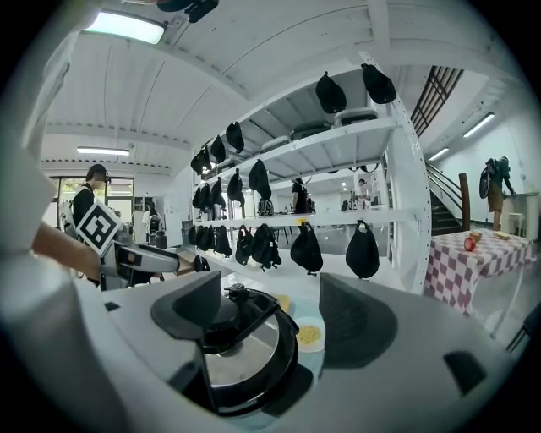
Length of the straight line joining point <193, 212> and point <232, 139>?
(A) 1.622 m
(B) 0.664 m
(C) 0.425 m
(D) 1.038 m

(D) 1.038 m

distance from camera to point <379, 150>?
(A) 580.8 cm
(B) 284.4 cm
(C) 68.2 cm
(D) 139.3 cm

(C) 68.2 cm

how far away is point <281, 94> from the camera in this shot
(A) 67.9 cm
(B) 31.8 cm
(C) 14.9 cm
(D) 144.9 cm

(A) 67.9 cm

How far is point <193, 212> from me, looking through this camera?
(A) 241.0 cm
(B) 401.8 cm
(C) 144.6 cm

(C) 144.6 cm

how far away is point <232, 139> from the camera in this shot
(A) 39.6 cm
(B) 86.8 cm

(B) 86.8 cm

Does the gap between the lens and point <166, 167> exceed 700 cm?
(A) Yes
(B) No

(B) No

